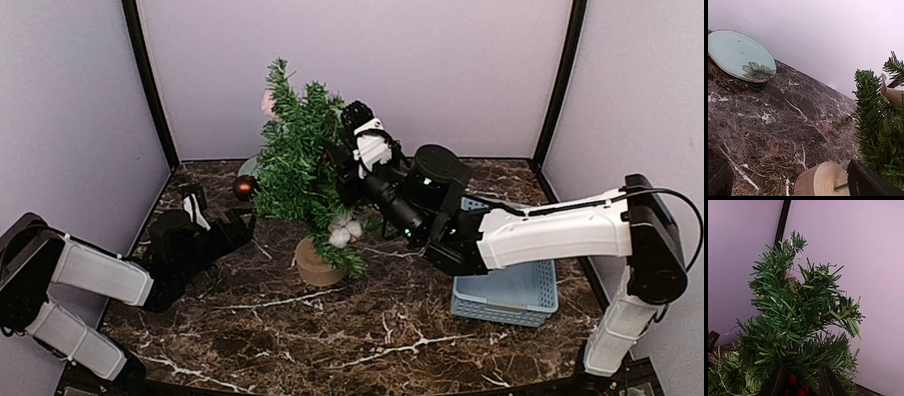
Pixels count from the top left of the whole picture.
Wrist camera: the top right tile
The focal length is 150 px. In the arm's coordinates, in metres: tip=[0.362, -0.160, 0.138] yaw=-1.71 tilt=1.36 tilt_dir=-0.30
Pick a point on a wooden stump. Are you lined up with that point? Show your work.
Wooden stump: pixel (821, 181)
Spot straight below the gripper: (733, 193)
Gap right in the image ≈ 0.120 m
Gap up in the image ≈ 0.030 m
Image right, in the arm's axes = (cos(yaw), sin(yaw)) = (cos(-1.71), sin(-1.71)) = (-0.139, -0.990)
Image up, in the arm's axes = (-sin(yaw), cos(yaw)) = (0.990, -0.139)
Move = gap right × image right + gap up × image up = 0.120 × (-0.139, -0.990) + 0.030 × (0.990, -0.139) = (0.013, -0.123) m
Target = tip + move = (0.362, -0.160) + (0.013, -0.123) = (0.375, -0.283) m
Distance to move = √(0.013² + (-0.123)²) = 0.124 m
Lined up (within 0.02 m)? 0.124 ≥ 0.02, so no
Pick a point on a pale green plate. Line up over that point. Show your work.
Pale green plate: pixel (739, 54)
Spot straight below the gripper: (733, 193)
Gap right in the image ≈ -0.075 m (measured parallel to the ground, though from here the point appears right of the landing spot)
Gap up in the image ≈ 0.298 m
Image right, in the arm's axes = (cos(yaw), sin(yaw)) = (cos(-1.71), sin(-1.71)) = (-0.139, -0.990)
Image up, in the arm's axes = (-sin(yaw), cos(yaw)) = (0.990, -0.139)
Move = gap right × image right + gap up × image up = -0.075 × (-0.139, -0.990) + 0.298 × (0.990, -0.139) = (0.305, 0.033) m
Target = tip + move = (0.362, -0.160) + (0.305, 0.033) = (0.667, -0.127) m
Distance to move = √(0.305² + 0.033²) = 0.307 m
Lined up already (within 0.02 m)? 0.307 ≥ 0.02, so no
